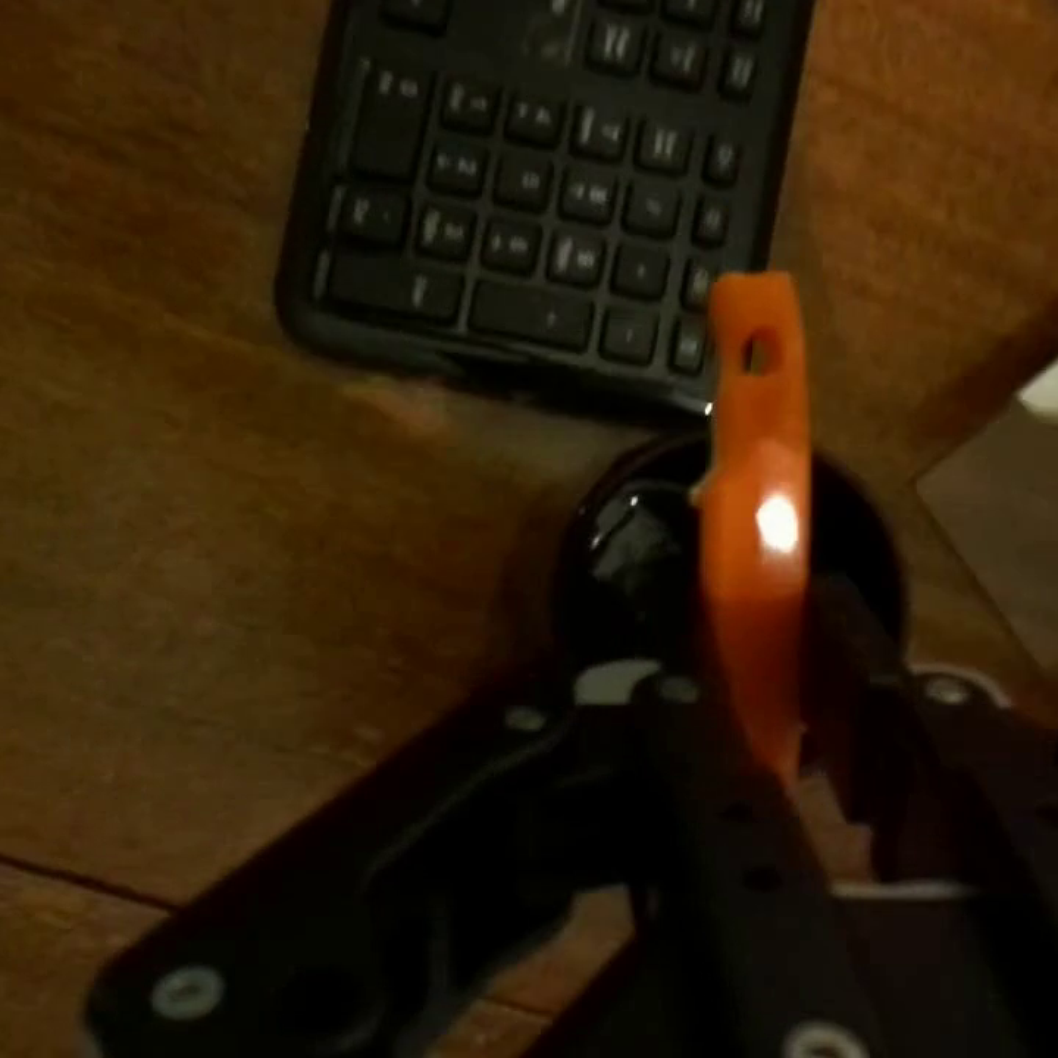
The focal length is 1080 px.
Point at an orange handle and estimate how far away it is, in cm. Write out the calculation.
Position in the image: (753, 497)
Endpoints: (700, 526), (809, 529)
Apparent size = sqrt((809 - 700)^2 + (529 - 526)^2) = 109 px
Actual size: about 1.5 cm
Depth = focal length * actual size / apparent size = 1080 * 1.5 / 109 = 14.9 cm
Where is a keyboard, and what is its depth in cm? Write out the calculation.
Position in the image: (537, 185)
Endpoints: (308, 135), (773, 220)
Apparent size = sqrt((773 - 308)^2 + (220 - 135)^2) = 473 px
Actual size: about 13.6 cm
Depth = focal length * actual size / apparent size = 1080 * 13.6 / 473 = 31.1 cm
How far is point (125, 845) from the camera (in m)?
0.306
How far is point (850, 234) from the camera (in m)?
0.343
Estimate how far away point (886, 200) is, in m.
0.345
